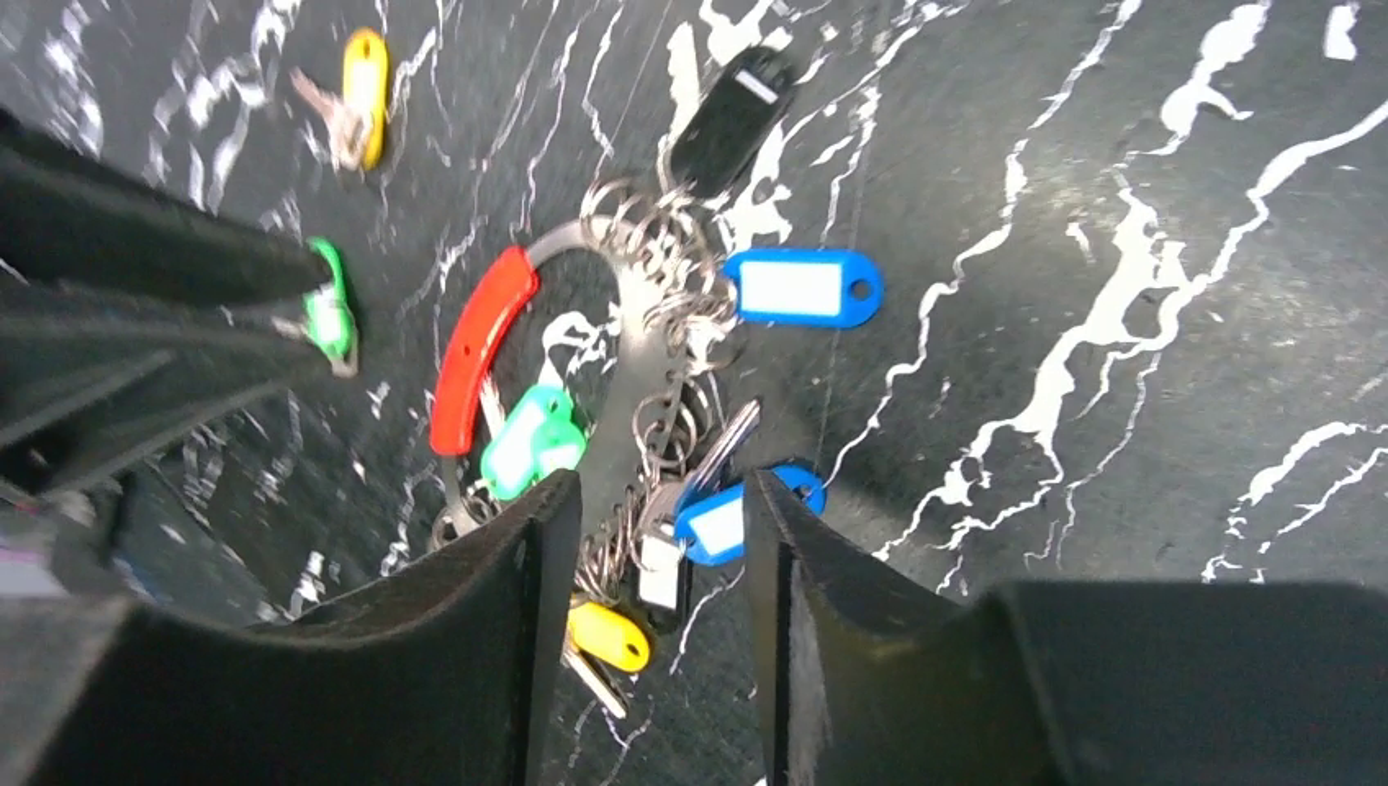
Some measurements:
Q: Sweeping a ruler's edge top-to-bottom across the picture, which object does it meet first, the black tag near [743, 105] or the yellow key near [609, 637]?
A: The black tag
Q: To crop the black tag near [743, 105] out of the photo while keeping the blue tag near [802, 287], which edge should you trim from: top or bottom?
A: Top
